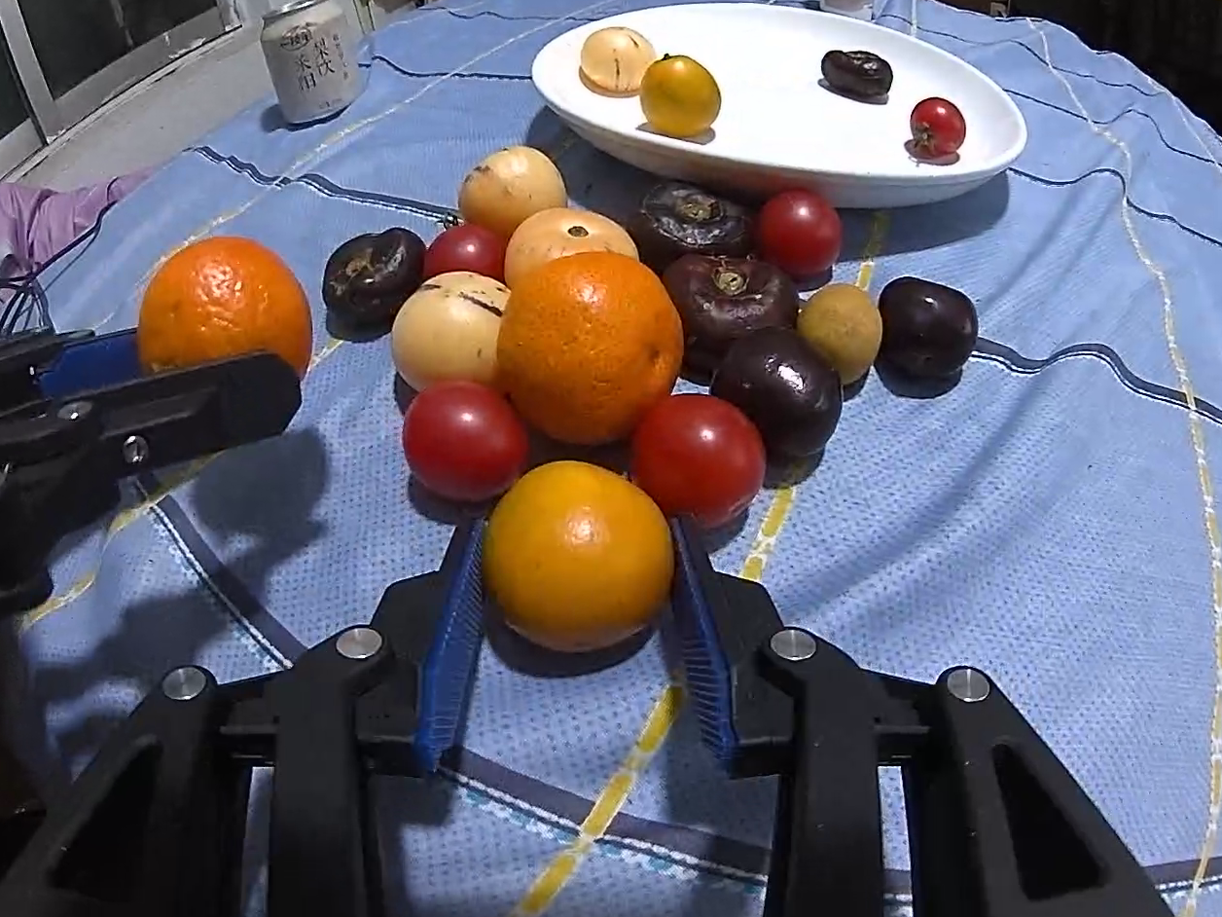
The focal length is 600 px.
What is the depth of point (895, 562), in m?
0.122
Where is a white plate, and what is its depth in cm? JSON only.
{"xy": [782, 131], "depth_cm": 26.5}
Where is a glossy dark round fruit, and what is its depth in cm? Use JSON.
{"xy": [928, 320], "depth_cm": 14.8}
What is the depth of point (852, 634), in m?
0.111
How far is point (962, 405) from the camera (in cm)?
15.0
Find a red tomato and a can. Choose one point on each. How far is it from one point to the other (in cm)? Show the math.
Red tomato: pixel (697, 448), depth ≈ 12.4 cm
Can: pixel (307, 39), depth ≈ 33.3 cm
Gap in the image plane ≈ 32.6 cm
Depth gap = 33.3 − 12.4 = 20.9 cm
Total distance = √(gap in the image plane² + depth gap²) = √(32.6² + 20.9²) = 38.7 cm
